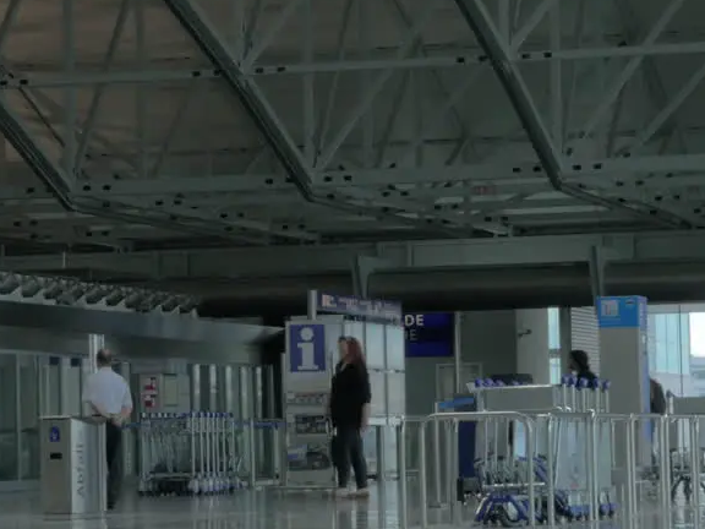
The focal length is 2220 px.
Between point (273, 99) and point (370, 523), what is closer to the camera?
point (370, 523)

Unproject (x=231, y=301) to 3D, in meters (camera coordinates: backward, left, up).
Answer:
(-41.63, 2.26, -0.70)

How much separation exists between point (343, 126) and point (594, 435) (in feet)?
43.5

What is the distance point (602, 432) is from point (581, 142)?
36.4ft

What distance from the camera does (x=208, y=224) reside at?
37.2 m

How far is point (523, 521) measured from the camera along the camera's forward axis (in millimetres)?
17805

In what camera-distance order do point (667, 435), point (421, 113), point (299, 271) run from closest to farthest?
1. point (667, 435)
2. point (421, 113)
3. point (299, 271)

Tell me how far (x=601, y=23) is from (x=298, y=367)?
6503 millimetres

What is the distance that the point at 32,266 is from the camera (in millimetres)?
42941

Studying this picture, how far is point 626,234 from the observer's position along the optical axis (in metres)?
40.8

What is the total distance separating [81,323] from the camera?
36.3 meters

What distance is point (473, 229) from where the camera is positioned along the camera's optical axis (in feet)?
132

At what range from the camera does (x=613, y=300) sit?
23.7 meters

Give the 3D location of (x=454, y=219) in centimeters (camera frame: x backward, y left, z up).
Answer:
(-3708, -170, 74)

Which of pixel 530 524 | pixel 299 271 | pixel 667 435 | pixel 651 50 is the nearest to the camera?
pixel 530 524

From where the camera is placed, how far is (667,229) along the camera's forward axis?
132 ft

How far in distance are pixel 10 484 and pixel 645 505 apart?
15166 millimetres

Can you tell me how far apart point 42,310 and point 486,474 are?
15.6 meters

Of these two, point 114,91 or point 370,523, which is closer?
point 370,523

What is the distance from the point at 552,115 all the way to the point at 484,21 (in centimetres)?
278

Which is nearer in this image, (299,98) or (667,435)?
(667,435)

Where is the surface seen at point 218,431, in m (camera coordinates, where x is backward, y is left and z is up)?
(-32.95, 1.99, -2.48)

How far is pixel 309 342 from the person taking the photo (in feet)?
100
